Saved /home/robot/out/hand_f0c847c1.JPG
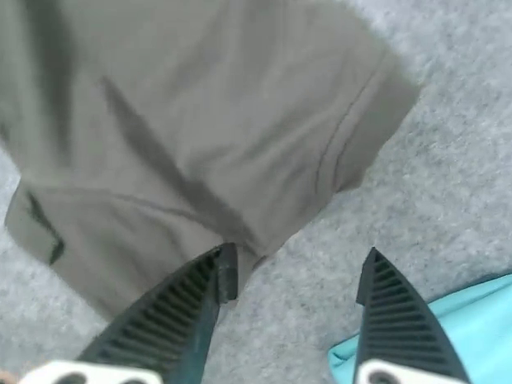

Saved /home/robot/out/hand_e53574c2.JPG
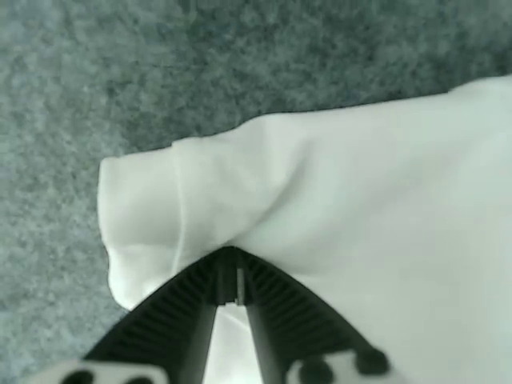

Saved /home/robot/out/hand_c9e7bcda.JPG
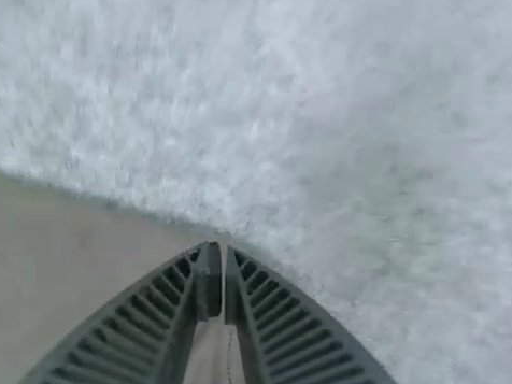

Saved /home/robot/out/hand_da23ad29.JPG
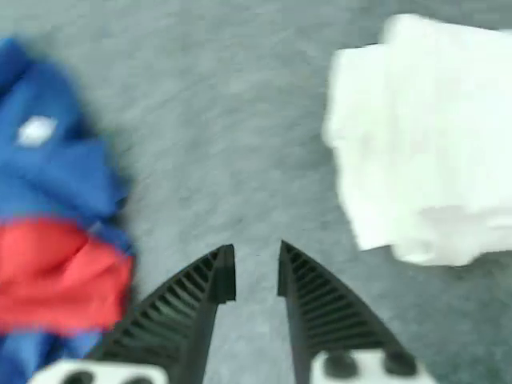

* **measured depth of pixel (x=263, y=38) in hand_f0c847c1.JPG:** 189 millimetres
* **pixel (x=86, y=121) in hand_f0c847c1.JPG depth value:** 190 millimetres
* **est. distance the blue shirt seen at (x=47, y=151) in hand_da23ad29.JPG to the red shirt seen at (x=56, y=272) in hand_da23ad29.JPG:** 83 millimetres
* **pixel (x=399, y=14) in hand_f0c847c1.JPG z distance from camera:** 193 millimetres
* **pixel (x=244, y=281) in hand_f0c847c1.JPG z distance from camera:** 221 millimetres
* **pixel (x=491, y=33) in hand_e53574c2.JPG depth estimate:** 94 millimetres
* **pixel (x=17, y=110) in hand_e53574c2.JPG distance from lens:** 100 millimetres
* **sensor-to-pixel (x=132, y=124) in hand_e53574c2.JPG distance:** 103 millimetres
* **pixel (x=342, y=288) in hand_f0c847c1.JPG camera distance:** 231 millimetres
